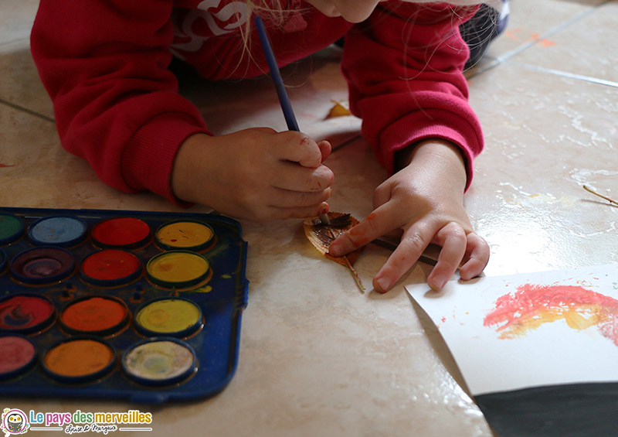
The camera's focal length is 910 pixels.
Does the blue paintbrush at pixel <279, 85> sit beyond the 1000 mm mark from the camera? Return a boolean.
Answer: false
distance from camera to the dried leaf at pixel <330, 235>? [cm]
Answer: 55.8
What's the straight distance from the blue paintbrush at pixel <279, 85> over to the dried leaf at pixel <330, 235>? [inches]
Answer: 3.9
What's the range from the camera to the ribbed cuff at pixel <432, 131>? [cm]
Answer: 61.2
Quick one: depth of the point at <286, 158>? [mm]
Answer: 535
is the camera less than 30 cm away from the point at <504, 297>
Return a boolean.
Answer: false
